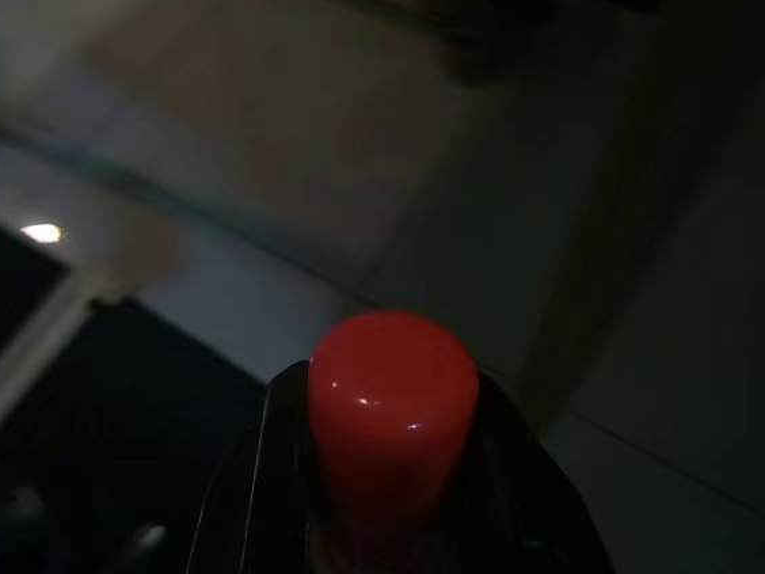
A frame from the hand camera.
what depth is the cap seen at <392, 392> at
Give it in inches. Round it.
3
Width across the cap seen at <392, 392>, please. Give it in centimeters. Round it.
2
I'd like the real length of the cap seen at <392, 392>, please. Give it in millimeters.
33
